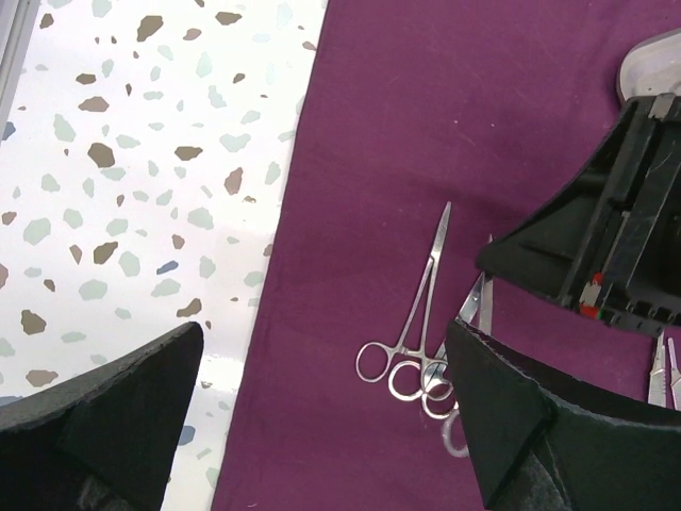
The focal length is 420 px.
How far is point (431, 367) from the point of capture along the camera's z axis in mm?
298

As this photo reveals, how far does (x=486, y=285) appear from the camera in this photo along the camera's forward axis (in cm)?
30.4

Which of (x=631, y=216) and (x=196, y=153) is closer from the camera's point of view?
(x=631, y=216)

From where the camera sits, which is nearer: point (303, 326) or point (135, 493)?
point (135, 493)

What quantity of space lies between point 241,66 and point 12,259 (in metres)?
0.214

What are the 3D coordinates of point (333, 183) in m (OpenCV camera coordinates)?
(-0.010, -0.055, 0.304)

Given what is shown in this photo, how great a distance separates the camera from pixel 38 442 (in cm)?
6.8

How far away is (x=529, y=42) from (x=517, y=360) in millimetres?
306

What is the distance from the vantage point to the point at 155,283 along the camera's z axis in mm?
294

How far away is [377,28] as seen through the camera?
0.314m

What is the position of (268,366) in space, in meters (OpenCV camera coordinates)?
(-0.056, 0.076, 0.293)

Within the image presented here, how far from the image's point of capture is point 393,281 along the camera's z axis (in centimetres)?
30.1

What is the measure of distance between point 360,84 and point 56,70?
0.223 metres

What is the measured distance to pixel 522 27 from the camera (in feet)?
1.049

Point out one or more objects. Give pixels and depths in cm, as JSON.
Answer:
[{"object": "forceps", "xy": [425, 284], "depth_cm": 30.2}]

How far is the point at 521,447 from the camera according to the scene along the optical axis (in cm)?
8.9

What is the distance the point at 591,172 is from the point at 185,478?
1.033 ft

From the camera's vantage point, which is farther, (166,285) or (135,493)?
(166,285)
